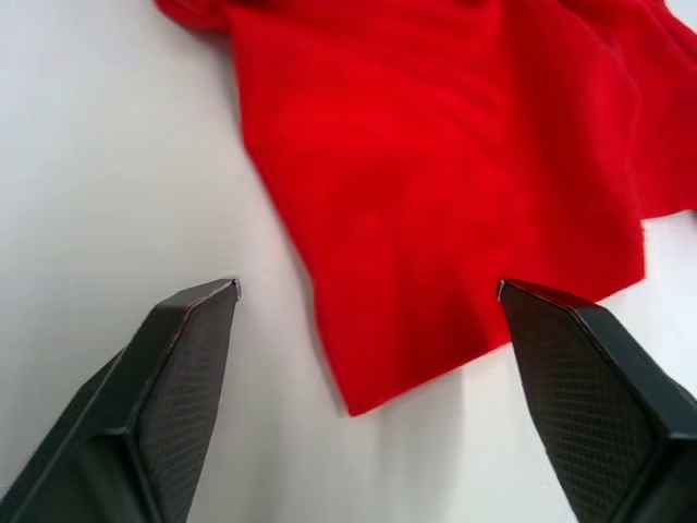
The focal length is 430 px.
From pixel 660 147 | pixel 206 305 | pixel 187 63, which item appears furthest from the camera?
pixel 660 147

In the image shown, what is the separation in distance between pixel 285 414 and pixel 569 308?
0.06 m

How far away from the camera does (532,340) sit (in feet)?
0.28

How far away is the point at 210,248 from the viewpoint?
0.10 metres

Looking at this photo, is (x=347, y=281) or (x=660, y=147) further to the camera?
(x=660, y=147)

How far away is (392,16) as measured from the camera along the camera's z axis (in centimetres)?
13.2

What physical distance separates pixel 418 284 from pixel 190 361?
2.38 inches

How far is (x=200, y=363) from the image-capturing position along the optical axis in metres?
0.07

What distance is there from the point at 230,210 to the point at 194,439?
0.05 meters

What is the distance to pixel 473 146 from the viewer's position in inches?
5.27

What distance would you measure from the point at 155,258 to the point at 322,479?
0.06 metres

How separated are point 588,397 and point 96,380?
0.245 ft

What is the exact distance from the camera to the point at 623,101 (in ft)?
0.51

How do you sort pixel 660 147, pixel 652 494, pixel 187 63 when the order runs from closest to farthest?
pixel 652 494 → pixel 187 63 → pixel 660 147

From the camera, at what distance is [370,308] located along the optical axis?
10.5cm

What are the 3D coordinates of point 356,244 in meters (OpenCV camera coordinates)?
(0.002, -0.003, 0.107)

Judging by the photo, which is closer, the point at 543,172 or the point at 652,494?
the point at 652,494

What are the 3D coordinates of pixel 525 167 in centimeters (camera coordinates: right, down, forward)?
(5.8, -3.0, 13.9)

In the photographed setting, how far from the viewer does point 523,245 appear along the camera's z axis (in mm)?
128

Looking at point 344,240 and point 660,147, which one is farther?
point 660,147

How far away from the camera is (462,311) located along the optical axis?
0.11 metres

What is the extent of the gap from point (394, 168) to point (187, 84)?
5.8 cm

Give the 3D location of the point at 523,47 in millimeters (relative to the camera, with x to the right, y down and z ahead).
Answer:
(63, -76, 152)
